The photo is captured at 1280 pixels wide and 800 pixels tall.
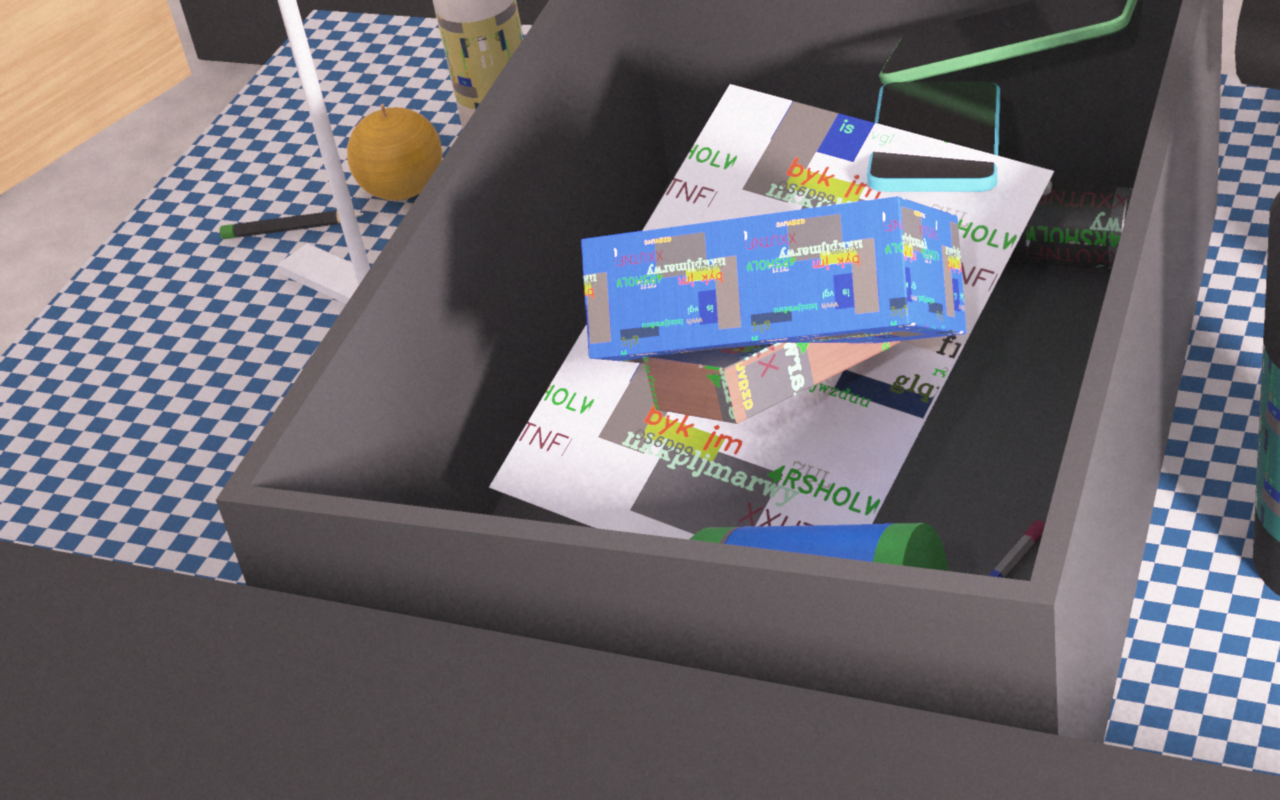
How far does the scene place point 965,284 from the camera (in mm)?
1193

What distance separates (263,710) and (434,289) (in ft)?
1.089

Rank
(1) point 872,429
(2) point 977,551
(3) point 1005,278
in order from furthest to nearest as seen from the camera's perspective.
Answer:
(3) point 1005,278 > (2) point 977,551 > (1) point 872,429

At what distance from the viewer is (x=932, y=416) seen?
1336 mm

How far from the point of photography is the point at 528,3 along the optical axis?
3.081 metres

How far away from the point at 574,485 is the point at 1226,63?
6.662 feet

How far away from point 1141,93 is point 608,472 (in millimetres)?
476

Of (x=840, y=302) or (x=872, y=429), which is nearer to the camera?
(x=840, y=302)

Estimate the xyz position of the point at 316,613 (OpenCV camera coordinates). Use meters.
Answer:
(-0.137, 0.090, 0.913)

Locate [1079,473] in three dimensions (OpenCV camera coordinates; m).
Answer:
(0.195, 0.033, 0.961)

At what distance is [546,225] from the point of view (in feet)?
4.472

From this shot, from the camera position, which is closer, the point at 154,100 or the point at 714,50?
the point at 714,50

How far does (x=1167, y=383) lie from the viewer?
1.260 meters

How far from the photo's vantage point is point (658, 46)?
4.943ft

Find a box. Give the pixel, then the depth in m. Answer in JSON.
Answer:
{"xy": [776, 281], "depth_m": 1.053}

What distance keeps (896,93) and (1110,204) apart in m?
0.169

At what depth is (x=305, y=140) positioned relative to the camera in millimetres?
1701

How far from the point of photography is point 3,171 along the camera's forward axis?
4.072 ft
